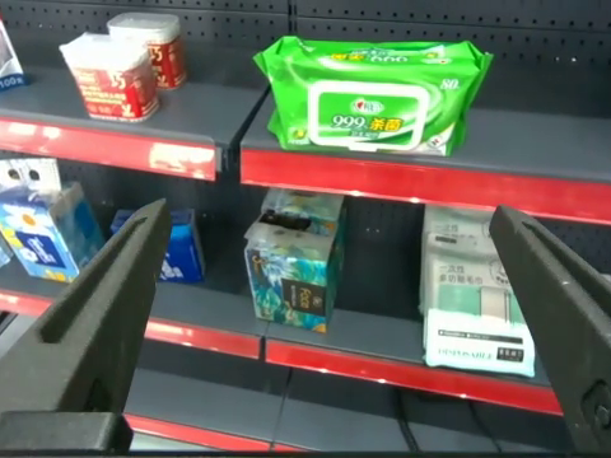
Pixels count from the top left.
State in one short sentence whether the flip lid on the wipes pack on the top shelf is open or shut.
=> The flip lid on the wipes pack is shut.
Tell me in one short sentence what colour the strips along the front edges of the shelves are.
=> The strips along the front edges of the shelves are red.
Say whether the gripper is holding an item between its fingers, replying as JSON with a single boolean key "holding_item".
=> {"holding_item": false}
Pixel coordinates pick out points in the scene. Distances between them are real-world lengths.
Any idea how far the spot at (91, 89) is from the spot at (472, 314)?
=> Somewhere around 0.64 meters.
